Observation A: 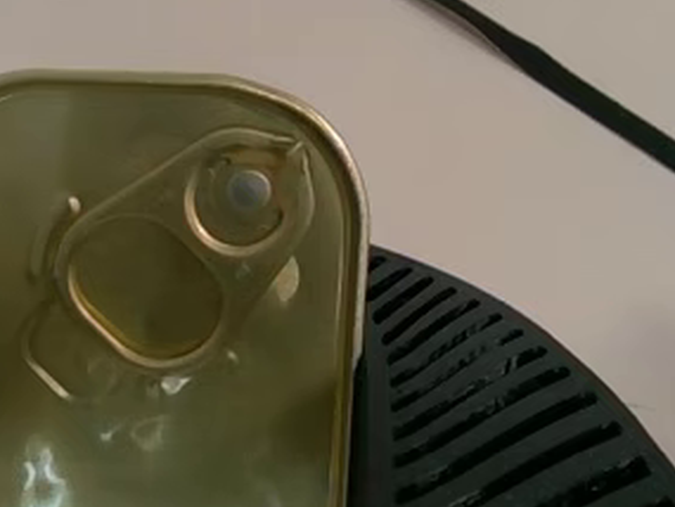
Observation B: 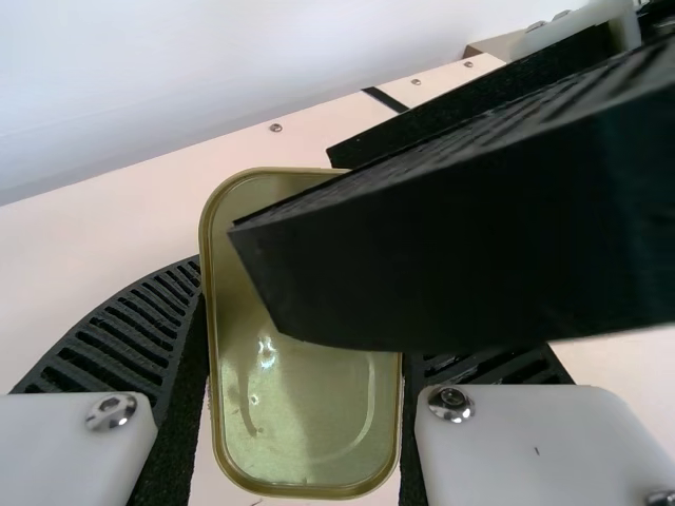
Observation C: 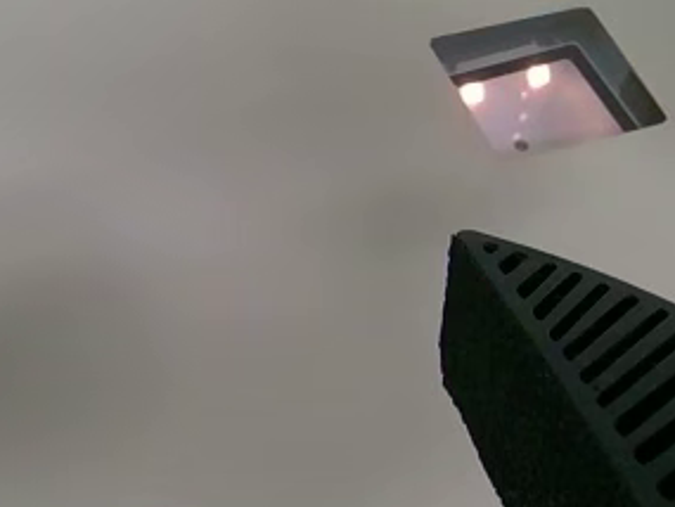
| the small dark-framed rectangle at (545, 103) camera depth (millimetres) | 299 |
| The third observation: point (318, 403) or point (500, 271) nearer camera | point (500, 271) |
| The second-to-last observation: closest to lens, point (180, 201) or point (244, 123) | point (180, 201) |
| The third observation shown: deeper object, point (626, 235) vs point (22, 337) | point (626, 235) |
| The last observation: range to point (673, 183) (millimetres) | 291 |
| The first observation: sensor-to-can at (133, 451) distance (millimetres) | 108 |
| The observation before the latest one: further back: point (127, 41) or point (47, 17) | point (127, 41) |
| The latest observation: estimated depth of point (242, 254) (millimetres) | 250 |
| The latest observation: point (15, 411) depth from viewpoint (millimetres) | 216 |
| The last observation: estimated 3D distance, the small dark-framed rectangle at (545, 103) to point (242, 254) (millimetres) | 113 |
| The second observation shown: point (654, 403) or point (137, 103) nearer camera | point (654, 403) |
